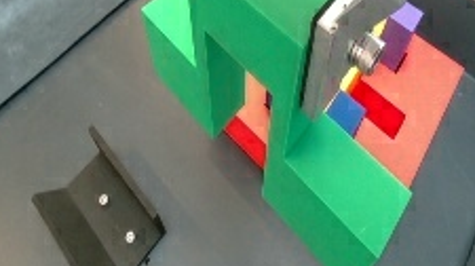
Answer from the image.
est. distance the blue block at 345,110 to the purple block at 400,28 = 5 inches
